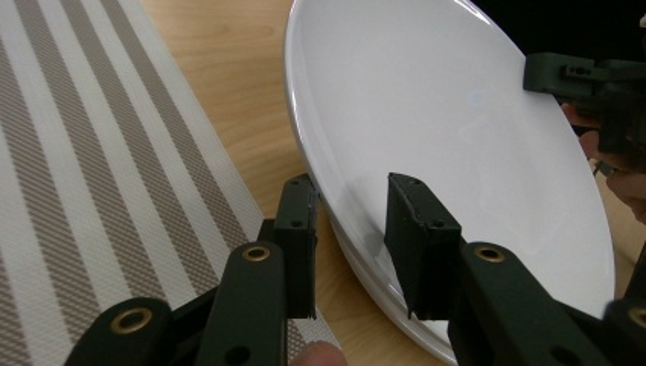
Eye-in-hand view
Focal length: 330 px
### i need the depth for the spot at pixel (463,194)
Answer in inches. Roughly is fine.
7 inches

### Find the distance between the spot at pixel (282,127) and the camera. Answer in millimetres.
225 millimetres

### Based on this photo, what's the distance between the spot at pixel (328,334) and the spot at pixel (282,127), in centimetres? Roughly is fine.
13 centimetres

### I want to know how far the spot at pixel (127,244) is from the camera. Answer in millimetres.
144 millimetres

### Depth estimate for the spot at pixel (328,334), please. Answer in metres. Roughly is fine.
0.16 metres

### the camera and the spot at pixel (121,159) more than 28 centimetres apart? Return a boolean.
false

